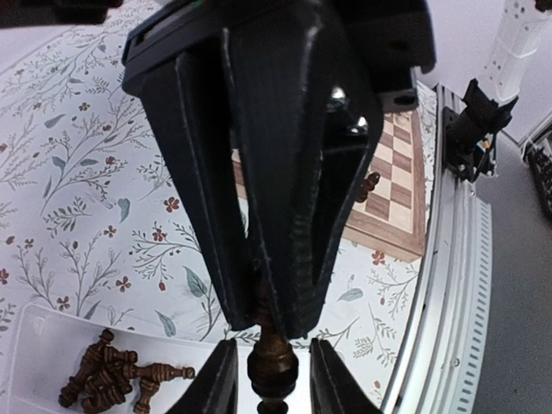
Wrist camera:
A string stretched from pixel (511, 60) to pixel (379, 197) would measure 10.5 inches.
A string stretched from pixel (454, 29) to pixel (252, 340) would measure 27.9 inches.
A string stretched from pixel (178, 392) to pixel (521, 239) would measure 22.1 inches.
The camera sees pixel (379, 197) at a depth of 12.6 inches.
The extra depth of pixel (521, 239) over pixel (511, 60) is 5.1 inches.
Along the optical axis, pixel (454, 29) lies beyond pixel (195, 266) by 9.3 inches.
